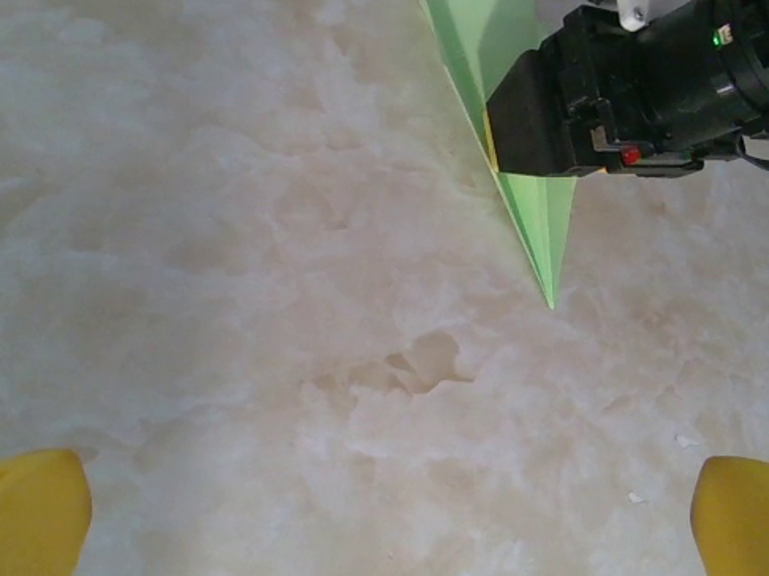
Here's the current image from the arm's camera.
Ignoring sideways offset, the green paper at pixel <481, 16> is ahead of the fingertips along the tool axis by 12.3 in.
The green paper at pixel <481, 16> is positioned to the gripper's right.
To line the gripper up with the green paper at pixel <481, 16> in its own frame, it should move 2.1 in to the right and 1.6 in up.
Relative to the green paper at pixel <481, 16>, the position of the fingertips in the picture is lower.
